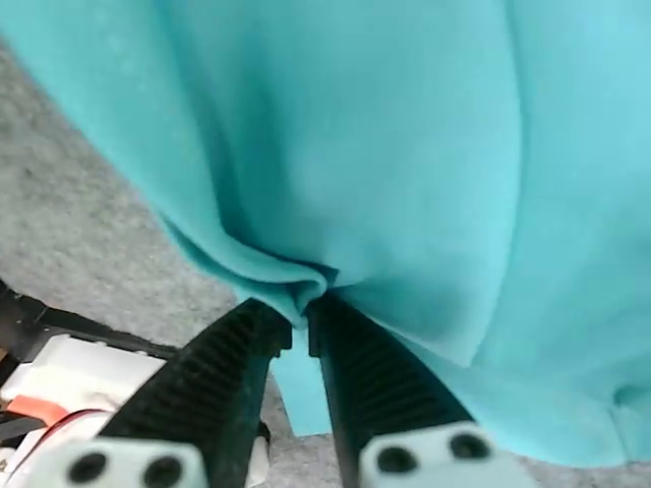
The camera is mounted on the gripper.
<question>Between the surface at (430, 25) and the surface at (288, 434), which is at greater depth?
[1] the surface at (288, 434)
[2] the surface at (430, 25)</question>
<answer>1</answer>
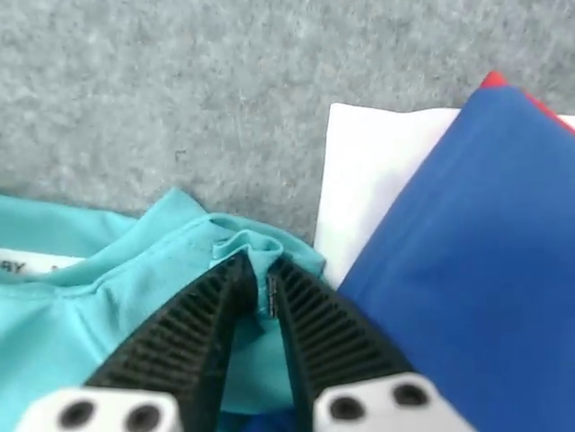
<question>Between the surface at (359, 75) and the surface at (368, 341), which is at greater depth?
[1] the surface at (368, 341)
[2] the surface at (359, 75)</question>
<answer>2</answer>
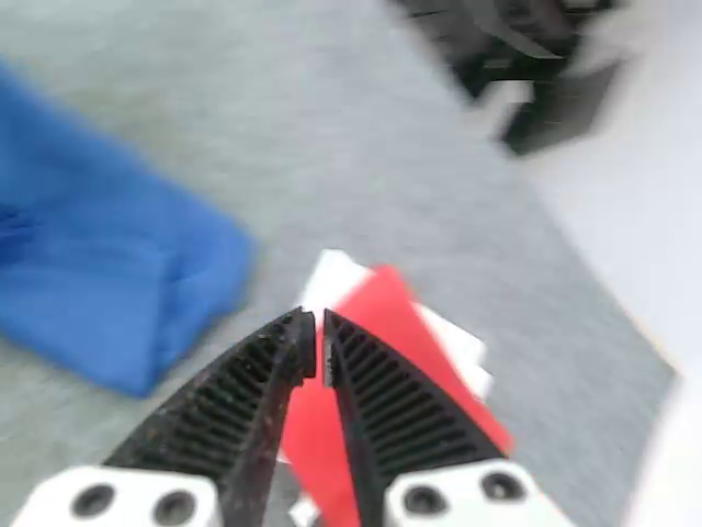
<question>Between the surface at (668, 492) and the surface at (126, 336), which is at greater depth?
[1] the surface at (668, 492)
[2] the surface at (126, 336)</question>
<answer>1</answer>
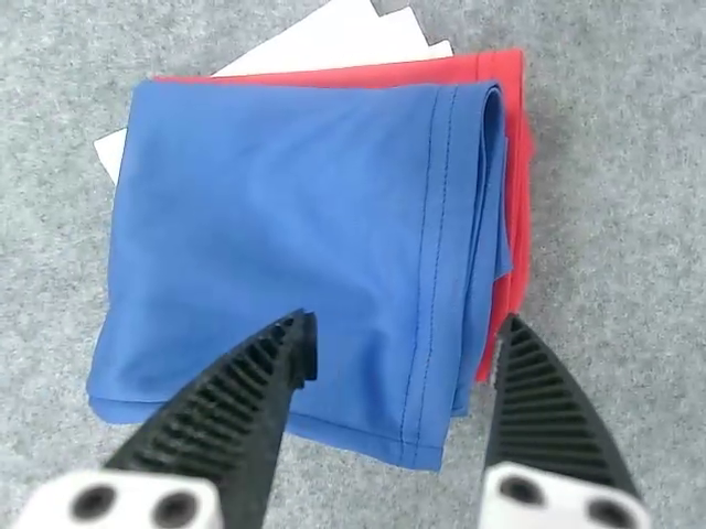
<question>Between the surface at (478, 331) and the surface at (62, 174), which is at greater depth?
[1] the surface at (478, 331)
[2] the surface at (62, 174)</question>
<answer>2</answer>
